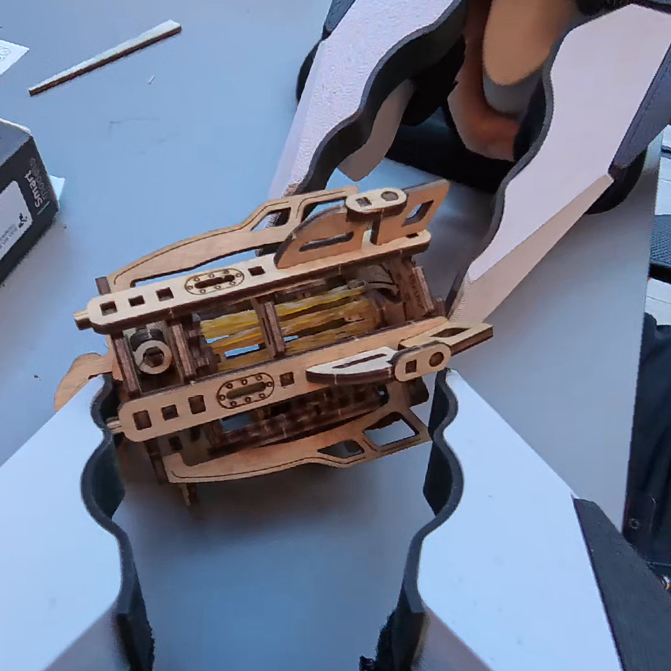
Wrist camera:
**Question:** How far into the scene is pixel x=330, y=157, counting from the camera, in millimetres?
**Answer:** 171 mm

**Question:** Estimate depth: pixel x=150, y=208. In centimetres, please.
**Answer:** 23.9 cm

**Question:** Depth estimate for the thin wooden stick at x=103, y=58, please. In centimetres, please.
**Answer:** 30.1 cm

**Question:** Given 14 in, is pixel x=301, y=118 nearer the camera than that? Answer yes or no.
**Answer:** yes

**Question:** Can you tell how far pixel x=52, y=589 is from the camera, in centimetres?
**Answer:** 6.4 cm

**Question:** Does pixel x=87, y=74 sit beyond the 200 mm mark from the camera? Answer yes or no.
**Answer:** yes

